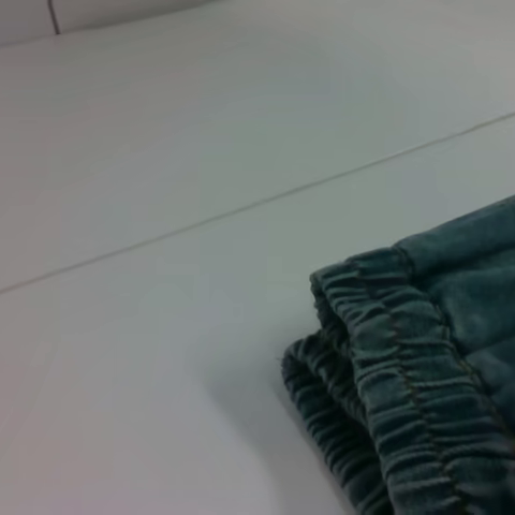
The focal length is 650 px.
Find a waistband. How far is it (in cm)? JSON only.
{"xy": [397, 398], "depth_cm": 23.0}
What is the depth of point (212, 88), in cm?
61.8
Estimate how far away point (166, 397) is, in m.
0.276
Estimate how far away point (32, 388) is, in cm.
29.1
